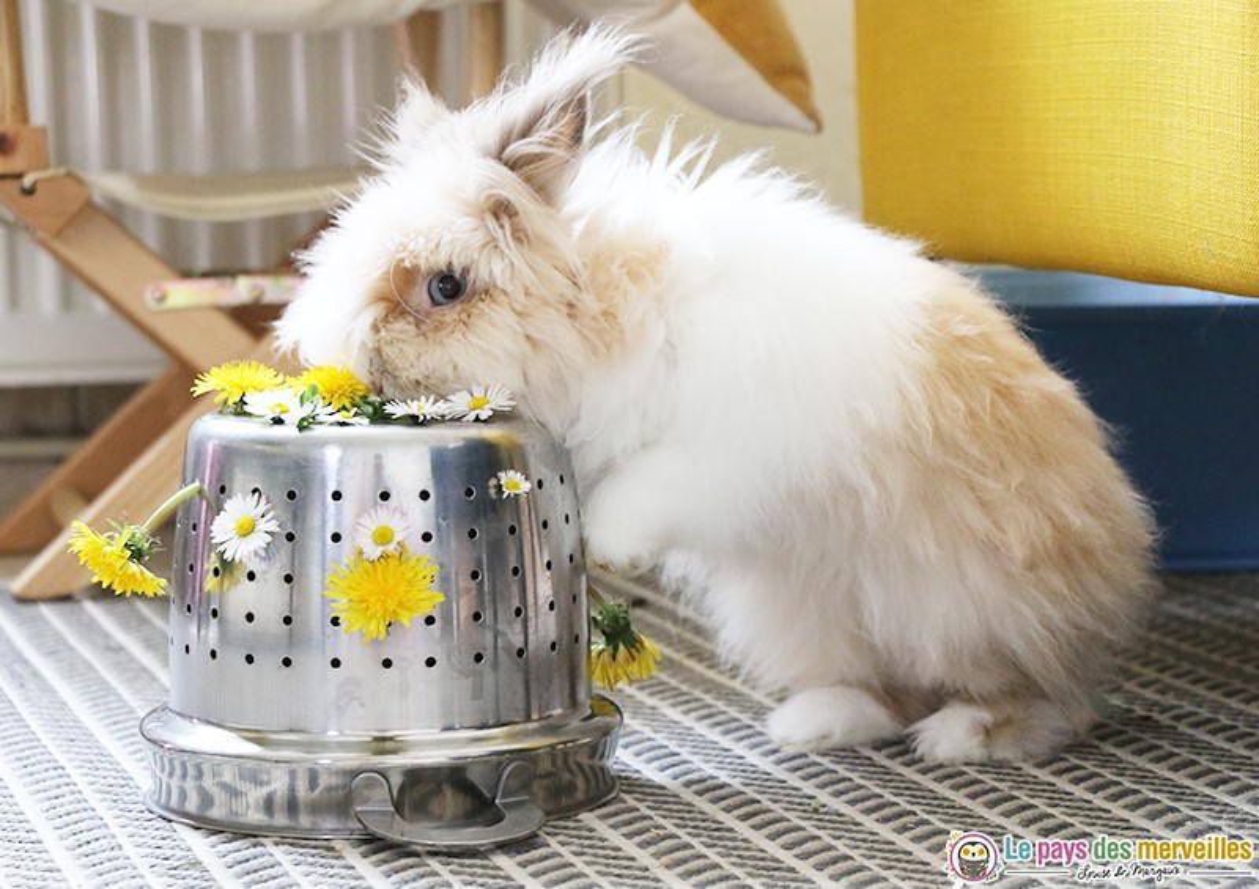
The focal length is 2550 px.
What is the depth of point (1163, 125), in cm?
105.6
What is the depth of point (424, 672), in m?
0.952
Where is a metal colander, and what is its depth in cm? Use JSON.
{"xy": [409, 689], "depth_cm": 95.2}
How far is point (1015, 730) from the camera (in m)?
1.080
